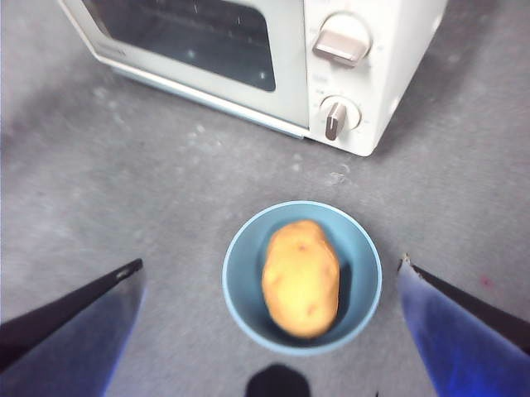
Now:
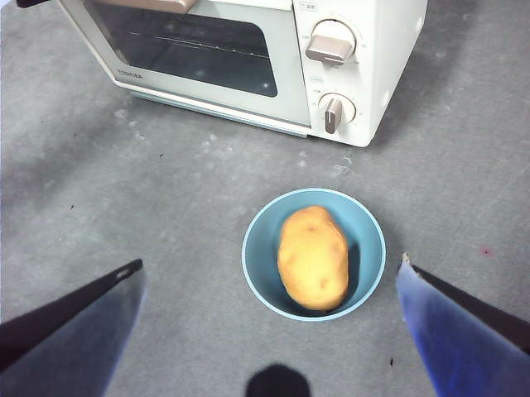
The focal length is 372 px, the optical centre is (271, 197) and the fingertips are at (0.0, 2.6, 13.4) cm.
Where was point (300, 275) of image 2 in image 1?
[285, 298]
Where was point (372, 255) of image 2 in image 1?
[365, 280]
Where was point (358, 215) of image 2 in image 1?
[353, 234]
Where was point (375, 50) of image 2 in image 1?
[391, 54]
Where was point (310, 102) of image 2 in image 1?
[310, 103]
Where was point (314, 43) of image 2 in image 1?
[323, 40]
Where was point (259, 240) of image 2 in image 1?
[243, 253]
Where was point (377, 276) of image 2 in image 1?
[370, 306]
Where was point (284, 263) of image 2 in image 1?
[269, 283]
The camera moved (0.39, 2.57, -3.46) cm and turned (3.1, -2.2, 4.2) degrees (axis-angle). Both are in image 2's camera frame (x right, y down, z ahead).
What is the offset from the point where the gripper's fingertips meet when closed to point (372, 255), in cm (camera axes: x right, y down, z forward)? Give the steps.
Same point in image 1: (365, 280)
Lens distortion: small
Corrected for the turn = (365, 280) rotated by (-3.1, 2.2, -4.2) degrees = (388, 295)
Disparity in y = 295 − 255 = 40 px
Pixels from centre = 295 − 197 = 98 px
Depth = (focal length × move down − pixels from centre × move ahead) / disparity = (372 × 2.57 − 98 × (-3.46)) / 40 = (956.04 − (-339.08)) / 40 = 1295.12 / 40 = 32.4 cm
Right of the camera = (x − centre x) × depth / focal length = (372 − 271) × 32.4 / 372 = 8.8 cm
Down from the camera = (y − centre y) × depth / focal length = (255 − 197) × 32.4 / 372 = 5.1 cm
Offset = (right, down, depth) − fingertips = (8.8, 5.1, 32.4) − (0.0, 2.6, 13.4) = (8.8, 2.5, 19.0) cm
Between the fingers? no
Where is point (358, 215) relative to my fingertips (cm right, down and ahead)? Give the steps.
Same point in image 1: (353, 234)
Lens distortion: small
Corrected for the turn = (353, 234) rotated by (-3.1, 2.2, -4.2) degrees = (372, 248)
Disparity in y = 248 − 215 = 33 px
Pixels from centre = 248 − 197 = 51 px
Depth = (focal length × move down − pixels from centre × move ahead) / disparity = (372 × 2.57 − 51 × (-3.46)) / 33 = (956.04 − (-176.46)) / 33 = 1132.5 / 33 = 34.3 cm
Right of the camera = (x − centre x) × depth / focal length = (358 − 271) × 34.3 / 372 = 8.0 cm
Down from the camera = (y − centre y) × depth / focal length = (215 − 197) × 34.3 / 372 = 1.7 cm
Offset = (right, down, depth) − fingertips = (8.0, 1.7, 34.3) − (0.0, 2.6, 13.4) = (8.0, -0.9, 20.9) cm
Between the fingers? no
